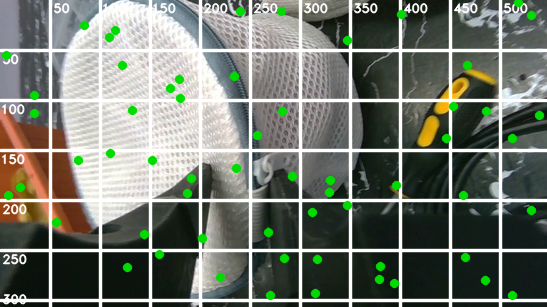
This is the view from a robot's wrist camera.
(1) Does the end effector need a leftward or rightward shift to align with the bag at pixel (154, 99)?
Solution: left
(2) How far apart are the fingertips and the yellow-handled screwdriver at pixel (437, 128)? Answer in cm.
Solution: 11.8
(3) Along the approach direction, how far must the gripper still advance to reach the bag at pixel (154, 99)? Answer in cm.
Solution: 3.1
